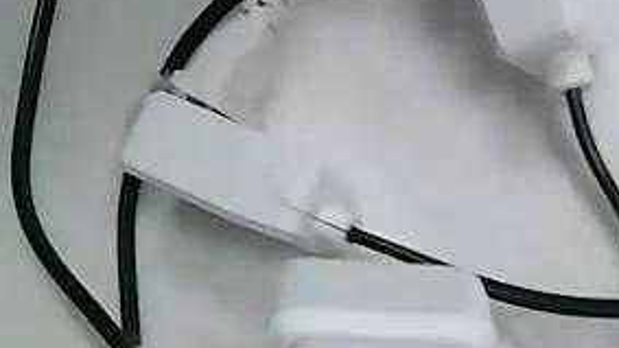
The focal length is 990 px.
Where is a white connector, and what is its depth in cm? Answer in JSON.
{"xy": [217, 165], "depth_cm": 23.8}
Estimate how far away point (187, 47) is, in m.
0.263
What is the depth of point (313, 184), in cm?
23.3
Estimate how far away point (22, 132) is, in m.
0.291
